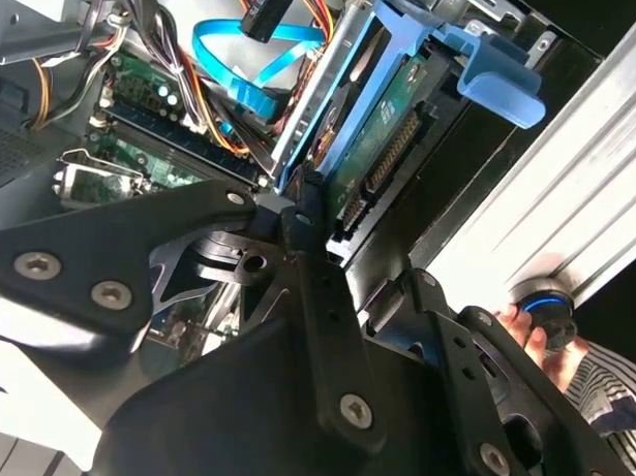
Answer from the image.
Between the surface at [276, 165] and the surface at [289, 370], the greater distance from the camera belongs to the surface at [276, 165].
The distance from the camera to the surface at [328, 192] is 14.6 cm.
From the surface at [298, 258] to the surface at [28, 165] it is 31.2 cm.
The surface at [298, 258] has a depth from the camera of 9.5 cm.
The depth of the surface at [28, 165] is 31.0 cm.
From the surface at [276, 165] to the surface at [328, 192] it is 9.0 cm.
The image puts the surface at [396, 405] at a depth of 7.6 cm.
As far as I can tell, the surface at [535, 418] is 9.2 cm from the camera.
